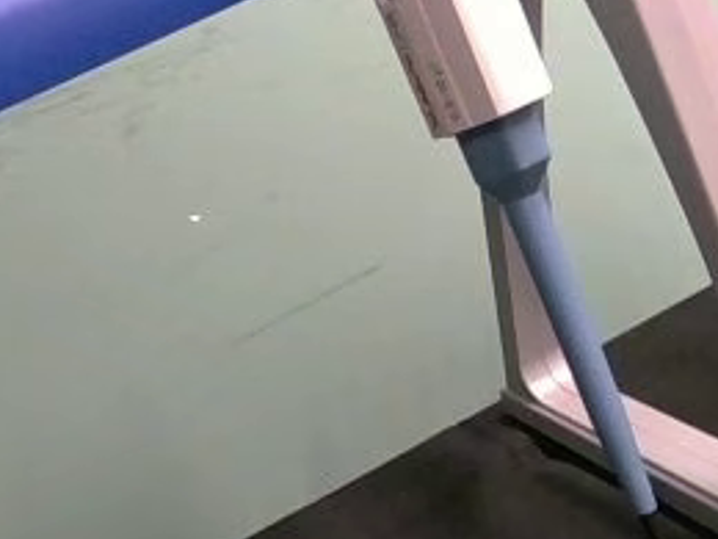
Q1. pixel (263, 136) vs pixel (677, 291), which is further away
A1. pixel (677, 291)

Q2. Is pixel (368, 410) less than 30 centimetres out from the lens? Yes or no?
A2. No.

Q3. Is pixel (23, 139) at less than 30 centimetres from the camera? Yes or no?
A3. No.

